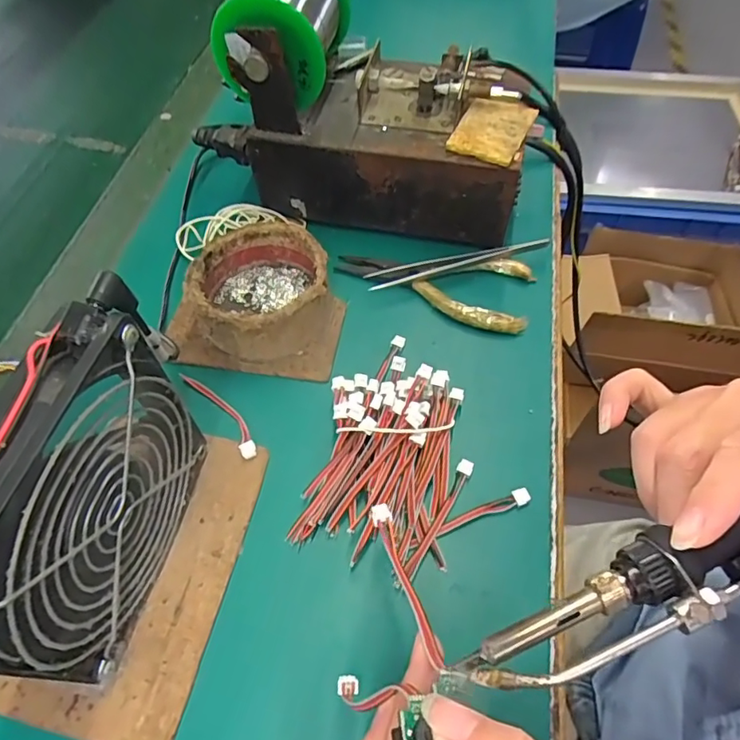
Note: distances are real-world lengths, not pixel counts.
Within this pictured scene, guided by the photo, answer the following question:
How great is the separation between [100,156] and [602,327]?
0.65 m

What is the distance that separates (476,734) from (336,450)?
6.09 inches

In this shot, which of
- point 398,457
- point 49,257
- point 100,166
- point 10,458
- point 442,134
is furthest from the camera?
point 100,166

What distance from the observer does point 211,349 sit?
0.33 m

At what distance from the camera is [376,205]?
370 millimetres

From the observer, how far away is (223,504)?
28.2 centimetres

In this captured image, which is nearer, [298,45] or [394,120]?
[298,45]

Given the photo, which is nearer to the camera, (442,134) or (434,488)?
(434,488)

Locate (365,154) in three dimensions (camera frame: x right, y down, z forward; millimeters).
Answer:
(-3, -137, 338)

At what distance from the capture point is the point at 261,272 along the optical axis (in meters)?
0.37

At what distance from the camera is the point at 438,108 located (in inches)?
14.07

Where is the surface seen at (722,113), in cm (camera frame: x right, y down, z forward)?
(78.9, -57.4, 119.3)

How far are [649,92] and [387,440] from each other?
4.220 ft

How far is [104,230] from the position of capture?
0.40m

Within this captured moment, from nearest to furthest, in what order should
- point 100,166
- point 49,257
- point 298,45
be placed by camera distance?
point 298,45 < point 49,257 < point 100,166

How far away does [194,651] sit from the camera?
245mm

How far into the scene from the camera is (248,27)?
0.29 metres

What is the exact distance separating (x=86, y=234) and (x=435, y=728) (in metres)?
0.39

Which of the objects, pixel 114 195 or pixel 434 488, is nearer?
pixel 434 488

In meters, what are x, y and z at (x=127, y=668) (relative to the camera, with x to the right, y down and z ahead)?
(-0.110, 0.135, 0.241)

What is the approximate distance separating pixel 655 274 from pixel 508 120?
28.85 inches

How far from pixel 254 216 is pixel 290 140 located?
0.243ft

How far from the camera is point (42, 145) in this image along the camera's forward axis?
45.9 centimetres
